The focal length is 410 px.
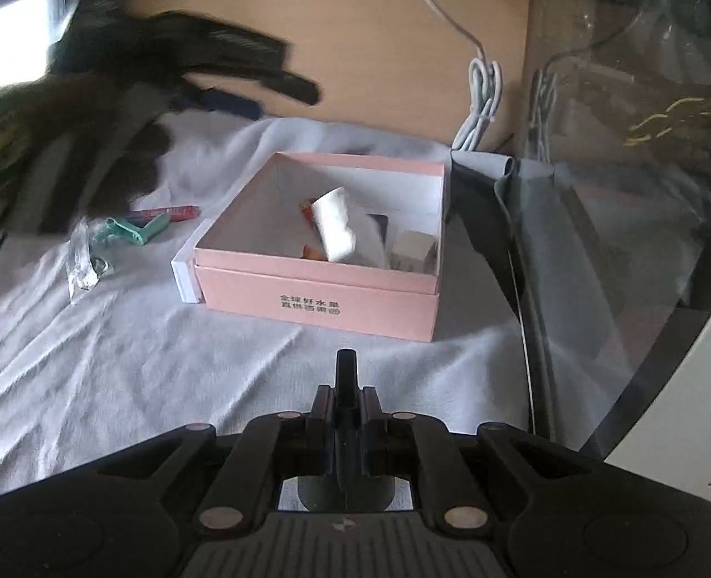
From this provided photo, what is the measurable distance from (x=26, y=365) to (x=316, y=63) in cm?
46.4

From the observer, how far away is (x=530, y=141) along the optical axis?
0.36 m

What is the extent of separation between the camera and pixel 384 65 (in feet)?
1.46

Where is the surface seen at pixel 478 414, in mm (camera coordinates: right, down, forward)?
(83, 83, 259)

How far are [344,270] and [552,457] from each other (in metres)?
0.23

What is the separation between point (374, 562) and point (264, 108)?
0.55 m

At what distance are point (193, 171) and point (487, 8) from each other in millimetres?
409

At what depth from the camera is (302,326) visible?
1.107 feet

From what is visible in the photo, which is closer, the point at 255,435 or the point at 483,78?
the point at 255,435

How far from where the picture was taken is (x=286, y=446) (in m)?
0.08

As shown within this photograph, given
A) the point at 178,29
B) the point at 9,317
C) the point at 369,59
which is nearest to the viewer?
the point at 178,29

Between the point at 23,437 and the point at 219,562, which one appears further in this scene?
the point at 23,437

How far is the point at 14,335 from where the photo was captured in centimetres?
31.9

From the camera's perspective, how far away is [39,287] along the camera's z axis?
0.38m

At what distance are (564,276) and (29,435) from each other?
0.42 meters

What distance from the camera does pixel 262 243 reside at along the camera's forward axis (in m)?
0.42

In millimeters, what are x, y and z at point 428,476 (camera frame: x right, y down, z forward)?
(13, 32, 65)

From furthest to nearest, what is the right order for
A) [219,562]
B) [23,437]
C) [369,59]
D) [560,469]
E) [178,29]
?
[369,59], [23,437], [178,29], [560,469], [219,562]

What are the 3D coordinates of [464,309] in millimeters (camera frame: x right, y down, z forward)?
(94, 17, 349)

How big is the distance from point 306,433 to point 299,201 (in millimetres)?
416

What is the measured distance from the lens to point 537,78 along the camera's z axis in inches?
13.31

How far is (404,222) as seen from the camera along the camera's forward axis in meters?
0.45

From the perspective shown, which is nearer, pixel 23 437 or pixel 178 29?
pixel 178 29
